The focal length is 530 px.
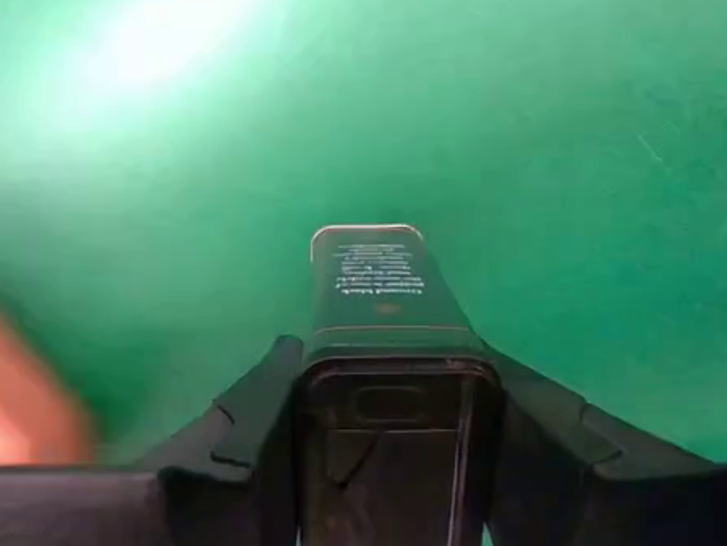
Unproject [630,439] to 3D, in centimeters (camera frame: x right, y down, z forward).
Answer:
(3.2, 2.0, 6.5)

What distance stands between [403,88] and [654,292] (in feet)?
0.463

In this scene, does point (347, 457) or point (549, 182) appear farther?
point (549, 182)

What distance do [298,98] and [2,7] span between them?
0.104m

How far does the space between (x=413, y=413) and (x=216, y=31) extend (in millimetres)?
158

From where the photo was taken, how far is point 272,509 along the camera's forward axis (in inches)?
2.66

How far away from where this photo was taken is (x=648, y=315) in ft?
0.780

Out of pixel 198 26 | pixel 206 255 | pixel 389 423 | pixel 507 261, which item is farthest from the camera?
pixel 507 261

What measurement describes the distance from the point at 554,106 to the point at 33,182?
0.198 metres

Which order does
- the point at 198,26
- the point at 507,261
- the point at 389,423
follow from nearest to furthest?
the point at 389,423 < the point at 198,26 < the point at 507,261

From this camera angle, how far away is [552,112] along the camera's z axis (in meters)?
0.207

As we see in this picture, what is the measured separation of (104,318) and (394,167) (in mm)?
128

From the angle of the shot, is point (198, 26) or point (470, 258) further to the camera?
point (470, 258)

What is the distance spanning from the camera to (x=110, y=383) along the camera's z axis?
208 millimetres

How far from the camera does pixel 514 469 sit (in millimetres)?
78

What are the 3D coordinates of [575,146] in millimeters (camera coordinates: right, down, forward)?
(83, -50, 212)

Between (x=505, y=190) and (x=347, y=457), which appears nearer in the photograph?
(x=347, y=457)

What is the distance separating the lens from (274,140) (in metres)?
0.193

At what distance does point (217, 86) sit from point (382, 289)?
12.2 cm

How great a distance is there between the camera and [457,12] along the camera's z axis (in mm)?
192

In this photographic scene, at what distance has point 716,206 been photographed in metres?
0.229

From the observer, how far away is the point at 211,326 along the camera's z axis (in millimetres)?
208

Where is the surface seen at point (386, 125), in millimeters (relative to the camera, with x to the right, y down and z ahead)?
(8, -55, 198)
